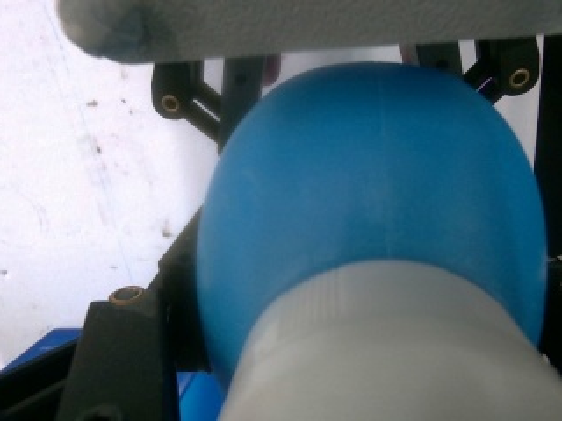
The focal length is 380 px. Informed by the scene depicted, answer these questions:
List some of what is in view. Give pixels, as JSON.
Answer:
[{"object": "whitish band", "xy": [390, 349]}]

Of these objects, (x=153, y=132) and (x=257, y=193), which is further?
(x=153, y=132)

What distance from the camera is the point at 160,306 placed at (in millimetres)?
86

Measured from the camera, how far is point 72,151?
280 millimetres

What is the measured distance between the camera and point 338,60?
22.9cm

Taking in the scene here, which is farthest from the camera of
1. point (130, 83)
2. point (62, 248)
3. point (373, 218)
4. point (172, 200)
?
point (62, 248)

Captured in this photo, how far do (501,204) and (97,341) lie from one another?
85 mm

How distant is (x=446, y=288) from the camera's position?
0.205 feet

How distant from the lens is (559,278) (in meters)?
0.09

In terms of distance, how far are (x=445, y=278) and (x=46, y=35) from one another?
29.2cm

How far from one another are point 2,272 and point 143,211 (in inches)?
5.78

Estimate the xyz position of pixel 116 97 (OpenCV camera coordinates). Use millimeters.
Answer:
(-110, -76, 261)

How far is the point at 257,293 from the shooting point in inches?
3.05

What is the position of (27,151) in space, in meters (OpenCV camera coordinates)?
(-0.185, -0.043, 0.287)

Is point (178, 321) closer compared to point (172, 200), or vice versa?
point (178, 321)

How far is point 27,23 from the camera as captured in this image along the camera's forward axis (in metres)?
0.26

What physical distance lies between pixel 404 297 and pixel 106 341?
0.186 ft

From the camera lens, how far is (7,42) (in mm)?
262
